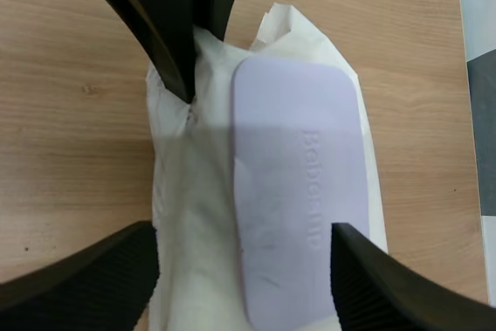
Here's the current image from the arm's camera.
the shut lid located at (297,194) real-world length: 12 centimeters
the shut lid located at (297,194) distance from viewpoint: 14 centimeters
